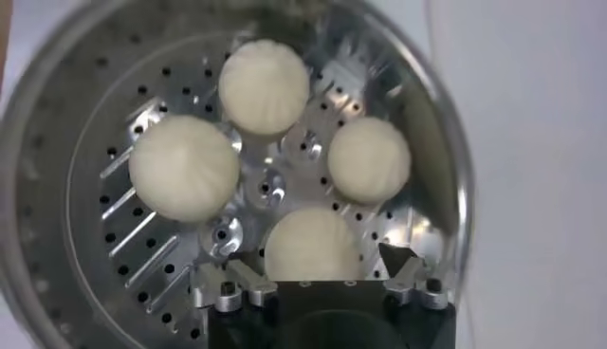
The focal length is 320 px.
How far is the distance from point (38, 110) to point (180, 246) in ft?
0.396

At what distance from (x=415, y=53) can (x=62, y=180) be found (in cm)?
26.8

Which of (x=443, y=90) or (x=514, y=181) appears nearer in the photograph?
(x=443, y=90)

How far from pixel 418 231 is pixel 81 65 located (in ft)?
0.935

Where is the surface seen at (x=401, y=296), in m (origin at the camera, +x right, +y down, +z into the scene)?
(0.045, 0.056, 0.149)

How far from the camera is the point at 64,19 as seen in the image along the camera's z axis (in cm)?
17.3

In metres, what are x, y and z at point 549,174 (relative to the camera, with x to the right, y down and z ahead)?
(0.311, -0.005, 0.400)

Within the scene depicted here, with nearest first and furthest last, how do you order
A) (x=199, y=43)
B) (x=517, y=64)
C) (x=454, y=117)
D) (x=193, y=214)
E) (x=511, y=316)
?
(x=193, y=214)
(x=454, y=117)
(x=199, y=43)
(x=511, y=316)
(x=517, y=64)

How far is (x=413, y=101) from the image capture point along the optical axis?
0.261m

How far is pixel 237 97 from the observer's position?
242mm

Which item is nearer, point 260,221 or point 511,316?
point 260,221

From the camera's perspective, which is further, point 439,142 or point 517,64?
point 517,64

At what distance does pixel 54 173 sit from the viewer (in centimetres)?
20.1

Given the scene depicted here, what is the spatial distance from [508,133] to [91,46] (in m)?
0.440

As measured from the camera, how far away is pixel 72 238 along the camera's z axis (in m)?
0.208

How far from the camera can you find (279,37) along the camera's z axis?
286mm

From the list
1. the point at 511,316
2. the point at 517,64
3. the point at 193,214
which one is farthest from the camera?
the point at 517,64

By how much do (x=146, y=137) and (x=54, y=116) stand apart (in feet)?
0.167

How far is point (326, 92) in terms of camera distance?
0.296m

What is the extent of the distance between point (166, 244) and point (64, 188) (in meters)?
0.076

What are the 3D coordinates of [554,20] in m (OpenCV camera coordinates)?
(0.369, -0.235, 0.465)

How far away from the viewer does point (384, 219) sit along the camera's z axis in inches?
11.47

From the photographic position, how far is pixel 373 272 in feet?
0.942
